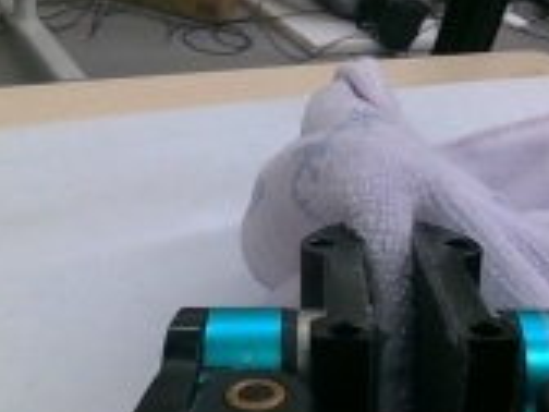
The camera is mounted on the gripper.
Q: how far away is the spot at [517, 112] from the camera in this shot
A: 0.426 m.
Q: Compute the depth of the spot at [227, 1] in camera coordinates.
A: 2.245 m.
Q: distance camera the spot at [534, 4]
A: 3.228 m.
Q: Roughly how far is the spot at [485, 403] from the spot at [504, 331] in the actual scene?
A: 0.008 m.
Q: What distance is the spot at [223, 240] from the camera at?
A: 0.263 m.
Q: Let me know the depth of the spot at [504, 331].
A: 0.077 m.
